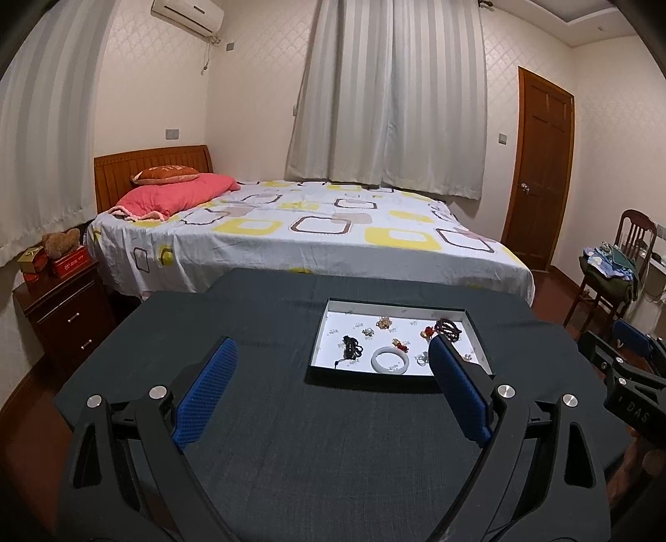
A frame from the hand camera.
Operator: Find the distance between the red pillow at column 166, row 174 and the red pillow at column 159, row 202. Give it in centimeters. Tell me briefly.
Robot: Just about 26.2 centimeters.
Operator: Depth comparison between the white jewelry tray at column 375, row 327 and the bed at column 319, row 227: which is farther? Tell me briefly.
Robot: That's the bed.
